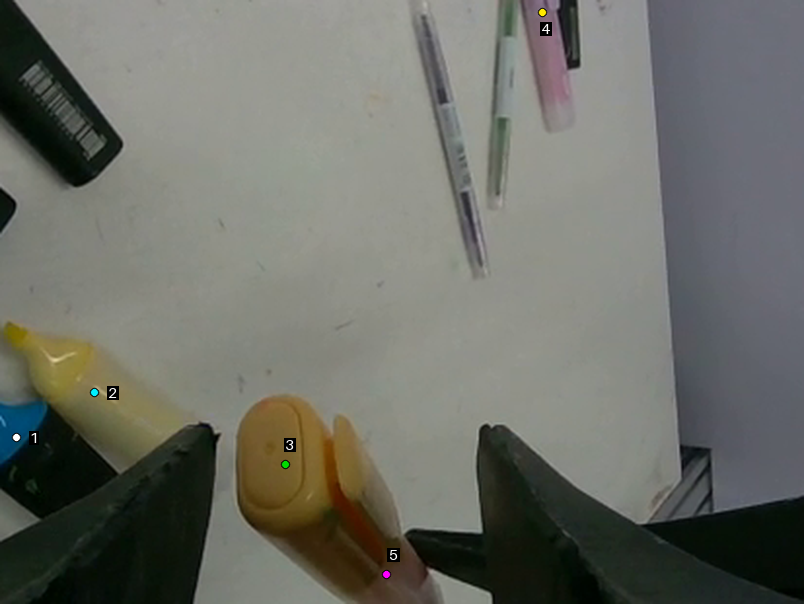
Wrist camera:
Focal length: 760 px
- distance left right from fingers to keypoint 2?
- left: 9.1 centimeters
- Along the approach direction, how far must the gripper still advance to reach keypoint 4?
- approximately 36.1 centimeters
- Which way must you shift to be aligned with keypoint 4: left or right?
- right
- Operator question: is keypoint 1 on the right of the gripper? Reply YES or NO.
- NO
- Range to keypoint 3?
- approximately 11.8 centimeters
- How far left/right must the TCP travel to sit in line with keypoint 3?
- left: 0.9 centimeters
